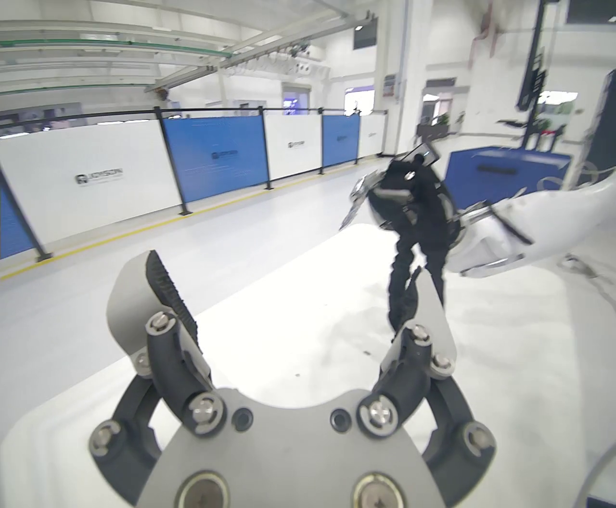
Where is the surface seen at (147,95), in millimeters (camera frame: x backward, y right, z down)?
(-4666, -3126, -3478)

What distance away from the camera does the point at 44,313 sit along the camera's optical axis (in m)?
1.40

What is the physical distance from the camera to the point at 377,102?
4.82 m

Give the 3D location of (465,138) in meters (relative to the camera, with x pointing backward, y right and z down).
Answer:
(-5.380, 4.180, -2.913)

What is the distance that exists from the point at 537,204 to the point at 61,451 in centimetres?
70.5

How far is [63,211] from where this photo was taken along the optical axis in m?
2.05

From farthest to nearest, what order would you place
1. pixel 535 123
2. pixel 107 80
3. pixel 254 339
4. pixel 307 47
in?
pixel 307 47, pixel 107 80, pixel 535 123, pixel 254 339

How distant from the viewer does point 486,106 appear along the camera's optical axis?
16.223 ft

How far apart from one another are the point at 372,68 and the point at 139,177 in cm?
563.8

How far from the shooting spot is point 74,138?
193.5cm

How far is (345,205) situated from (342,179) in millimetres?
1434

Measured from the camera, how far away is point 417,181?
0.751 feet

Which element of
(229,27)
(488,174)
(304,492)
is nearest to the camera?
(304,492)

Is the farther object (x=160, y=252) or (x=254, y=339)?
(x=160, y=252)

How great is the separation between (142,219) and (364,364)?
301.8cm

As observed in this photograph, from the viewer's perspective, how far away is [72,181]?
2.03 metres

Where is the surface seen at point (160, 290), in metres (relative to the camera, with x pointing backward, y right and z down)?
(-0.085, -0.050, 0.012)

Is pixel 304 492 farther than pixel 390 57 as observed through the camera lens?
No

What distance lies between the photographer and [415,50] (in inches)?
160.02

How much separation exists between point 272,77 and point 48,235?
564.4 centimetres

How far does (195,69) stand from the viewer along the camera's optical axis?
4.99 meters

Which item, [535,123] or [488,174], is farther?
[535,123]

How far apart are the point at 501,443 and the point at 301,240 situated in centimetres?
193.8
